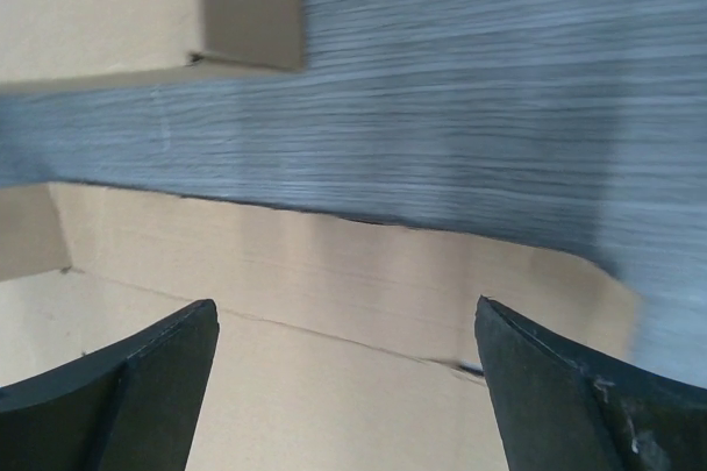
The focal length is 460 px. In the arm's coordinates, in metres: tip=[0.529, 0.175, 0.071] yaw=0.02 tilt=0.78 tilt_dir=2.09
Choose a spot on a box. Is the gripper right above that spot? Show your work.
Box: at (337, 420)
Going straight down, the gripper lands at: (395, 271)
Gap right in the picture ≈ -0.031 m
Gap up in the picture ≈ -0.081 m
Picture right, in the arm's axes = (cos(yaw), sin(yaw)) = (cos(0.02), sin(0.02)) = (1.000, 0.020)
Picture up, in the arm's axes = (-sin(yaw), cos(yaw)) = (-0.020, 1.000)
Move = gap right * picture right + gap up * picture up = -0.031 * (1.000, 0.020) + (-0.081) * (-0.020, 1.000) = (-0.029, -0.082) m
Goal = tip + move = (0.529, 0.175) + (-0.029, -0.082) = (0.500, 0.093) m
Length of the move = sqrt((-0.029)^2 + (-0.082)^2) = 0.087 m
Lined up (within 0.02 m)? 0.087 >= 0.02, so no
